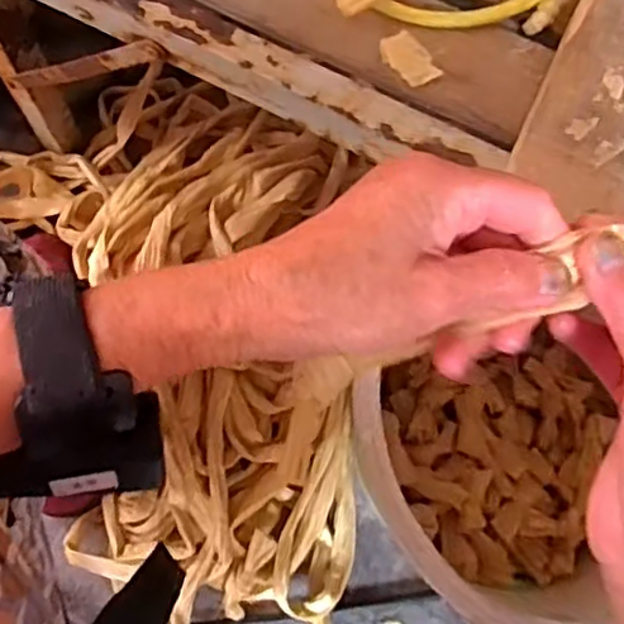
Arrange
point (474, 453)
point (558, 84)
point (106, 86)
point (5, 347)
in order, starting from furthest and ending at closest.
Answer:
point (106, 86)
point (474, 453)
point (558, 84)
point (5, 347)

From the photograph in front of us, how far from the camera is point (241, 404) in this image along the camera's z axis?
65.8 cm

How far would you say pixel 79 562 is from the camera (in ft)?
2.124

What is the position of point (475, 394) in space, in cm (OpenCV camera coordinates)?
(13.0, 6.3, 64.7)

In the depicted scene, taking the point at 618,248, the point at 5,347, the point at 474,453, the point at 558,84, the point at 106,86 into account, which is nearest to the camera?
the point at 5,347

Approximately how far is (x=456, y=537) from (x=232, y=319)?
0.427m

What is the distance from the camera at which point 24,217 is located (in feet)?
2.282

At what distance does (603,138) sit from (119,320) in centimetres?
25.5

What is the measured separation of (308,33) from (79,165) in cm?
38.6

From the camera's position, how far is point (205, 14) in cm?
39.0

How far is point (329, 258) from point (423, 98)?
188 millimetres

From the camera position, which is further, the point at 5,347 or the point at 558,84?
the point at 558,84

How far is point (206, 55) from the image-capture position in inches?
15.32

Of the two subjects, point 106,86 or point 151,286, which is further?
point 106,86

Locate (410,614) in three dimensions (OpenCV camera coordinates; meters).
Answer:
(0.079, 0.246, 0.686)

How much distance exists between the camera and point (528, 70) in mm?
395

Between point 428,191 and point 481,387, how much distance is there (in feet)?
1.428

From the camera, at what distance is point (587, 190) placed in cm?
36.5

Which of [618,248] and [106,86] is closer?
[618,248]

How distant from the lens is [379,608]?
0.685m

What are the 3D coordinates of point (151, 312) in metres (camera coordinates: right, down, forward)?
(-0.050, -0.001, 0.232)

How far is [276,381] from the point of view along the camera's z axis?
2.171ft

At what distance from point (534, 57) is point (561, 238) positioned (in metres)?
0.170
